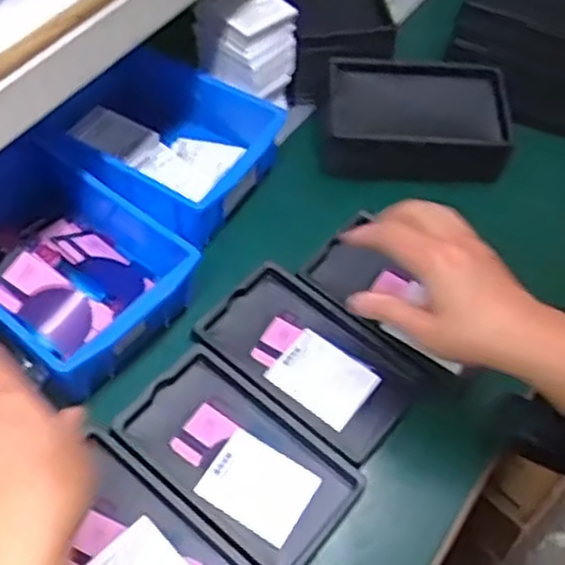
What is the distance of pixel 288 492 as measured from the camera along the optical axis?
515mm

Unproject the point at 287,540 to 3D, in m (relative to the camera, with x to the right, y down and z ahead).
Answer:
(0.003, 0.169, 0.492)

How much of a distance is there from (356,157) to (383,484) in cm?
29.3

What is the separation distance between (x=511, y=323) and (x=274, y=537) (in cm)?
20.6

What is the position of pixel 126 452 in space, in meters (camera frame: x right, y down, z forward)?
(-0.106, 0.116, 0.506)

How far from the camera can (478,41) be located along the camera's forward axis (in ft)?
2.260

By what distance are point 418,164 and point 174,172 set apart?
21.6cm

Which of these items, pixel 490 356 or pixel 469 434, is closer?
pixel 490 356

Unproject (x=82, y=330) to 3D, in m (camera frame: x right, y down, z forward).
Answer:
(-0.146, 0.035, 0.539)

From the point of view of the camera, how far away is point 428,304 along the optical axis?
19.06 inches

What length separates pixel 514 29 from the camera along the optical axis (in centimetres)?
66.1

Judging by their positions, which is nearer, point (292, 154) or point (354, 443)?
point (354, 443)

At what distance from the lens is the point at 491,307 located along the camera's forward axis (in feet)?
1.533

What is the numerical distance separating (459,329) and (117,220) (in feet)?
0.957

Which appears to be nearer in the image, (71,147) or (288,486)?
(288,486)

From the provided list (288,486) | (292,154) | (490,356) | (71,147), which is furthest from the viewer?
(292,154)

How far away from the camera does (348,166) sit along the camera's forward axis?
2.223 ft

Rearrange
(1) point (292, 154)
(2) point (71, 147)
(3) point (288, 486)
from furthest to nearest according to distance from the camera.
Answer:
(1) point (292, 154), (2) point (71, 147), (3) point (288, 486)

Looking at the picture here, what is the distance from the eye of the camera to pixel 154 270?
0.604 m

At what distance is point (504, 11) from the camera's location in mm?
675

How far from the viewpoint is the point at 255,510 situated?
1.648 ft

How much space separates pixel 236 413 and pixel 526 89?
1.313 ft

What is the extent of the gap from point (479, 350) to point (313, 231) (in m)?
0.304
